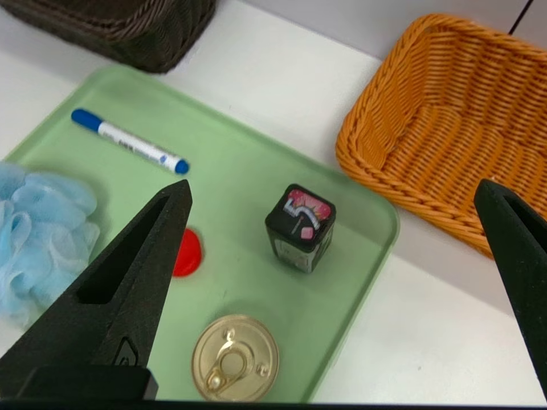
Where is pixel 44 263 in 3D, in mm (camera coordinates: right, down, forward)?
(-167, 43, 282)

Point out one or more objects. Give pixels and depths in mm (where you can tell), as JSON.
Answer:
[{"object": "orange basket", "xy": [388, 171]}, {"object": "tray", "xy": [240, 165], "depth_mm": 383}]

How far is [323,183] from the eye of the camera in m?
0.37

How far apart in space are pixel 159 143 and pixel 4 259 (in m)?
0.18

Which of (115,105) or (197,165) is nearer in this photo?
(197,165)

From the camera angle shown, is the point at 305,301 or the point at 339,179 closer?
the point at 305,301

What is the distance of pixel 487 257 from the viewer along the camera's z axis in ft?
1.07

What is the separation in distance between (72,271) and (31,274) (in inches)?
1.12

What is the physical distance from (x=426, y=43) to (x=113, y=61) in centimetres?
35.5

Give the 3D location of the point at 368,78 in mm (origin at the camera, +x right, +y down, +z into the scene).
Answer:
(110, -147, 421)

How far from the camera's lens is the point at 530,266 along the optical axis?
8.2 cm

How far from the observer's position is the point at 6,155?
1.351ft

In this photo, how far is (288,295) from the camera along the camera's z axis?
1.072 feet

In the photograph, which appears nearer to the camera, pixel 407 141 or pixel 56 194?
pixel 56 194

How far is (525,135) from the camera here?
0.35 metres

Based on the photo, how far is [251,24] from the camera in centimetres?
46.9

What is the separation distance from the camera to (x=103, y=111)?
42.4 centimetres

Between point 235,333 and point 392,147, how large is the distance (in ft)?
0.76
